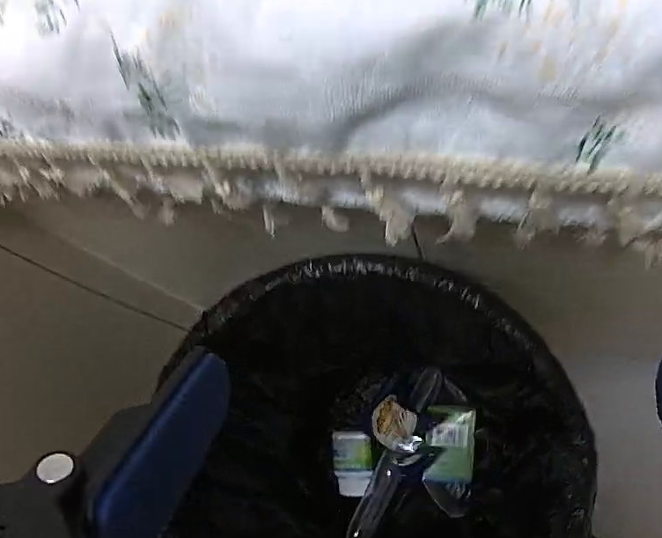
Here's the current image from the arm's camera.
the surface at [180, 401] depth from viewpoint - 0.10 m
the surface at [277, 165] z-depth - 0.19 m
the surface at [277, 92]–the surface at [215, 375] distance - 0.08 m
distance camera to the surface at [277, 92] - 0.15 m
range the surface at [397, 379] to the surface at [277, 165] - 0.38 m
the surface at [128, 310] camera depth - 0.74 m
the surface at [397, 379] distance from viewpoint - 0.53 m
